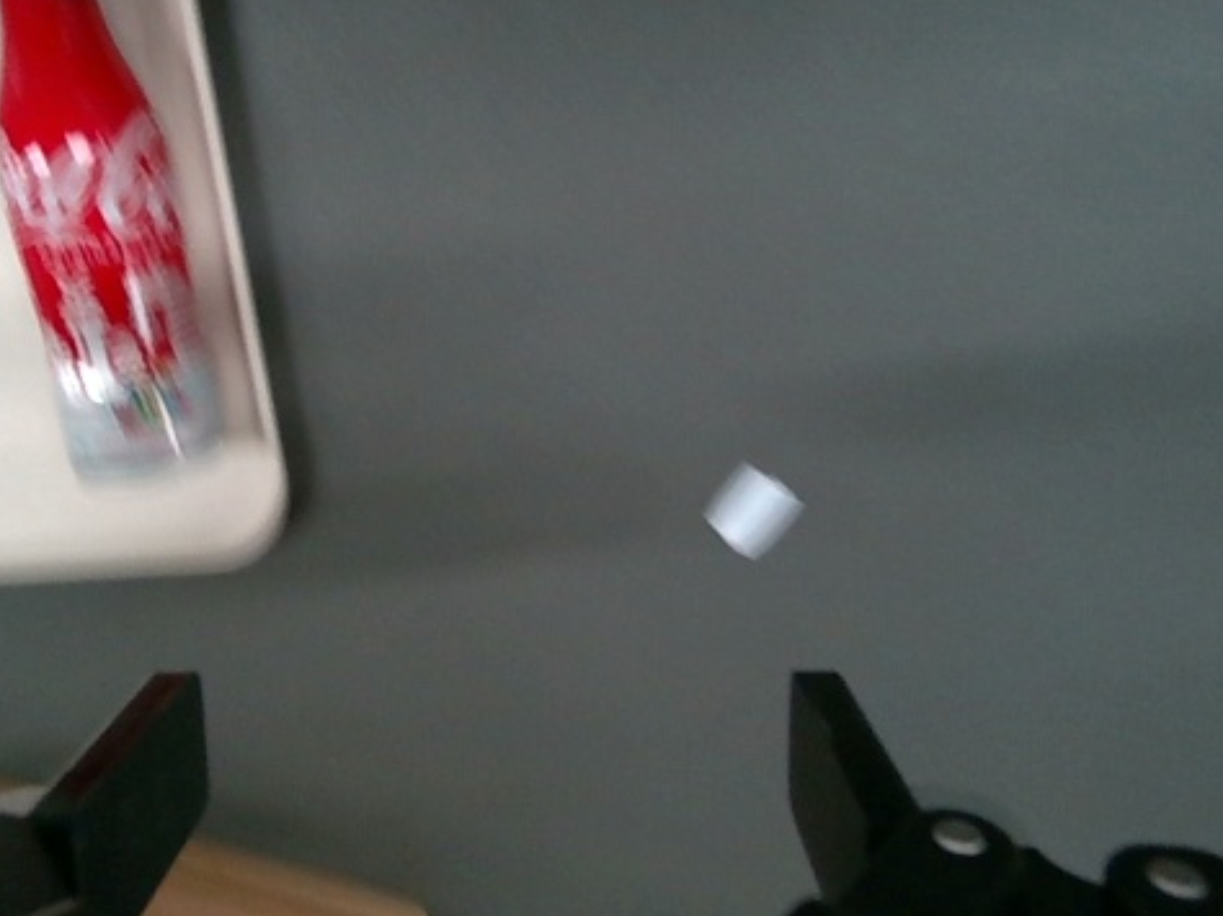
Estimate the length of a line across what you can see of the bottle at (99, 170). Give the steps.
True span ≈ 5.0 cm
Endpoints: (4, 190), (165, 157)
Span in the image = √((165 − 4)² + (190 − 157)²) = 164 px
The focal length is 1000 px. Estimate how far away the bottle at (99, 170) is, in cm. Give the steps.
Depth = focal length × true span ÷ span in the image = 1000 × 5.0 ÷ 164 = 30.5 cm
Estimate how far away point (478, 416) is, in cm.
37.0
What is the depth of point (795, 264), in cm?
34.7
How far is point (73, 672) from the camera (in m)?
0.410
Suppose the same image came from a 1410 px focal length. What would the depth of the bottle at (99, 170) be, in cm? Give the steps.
Depth = focal length × true span ÷ span in the image = 1410 × 5.0 ÷ 164 = 43.0 cm
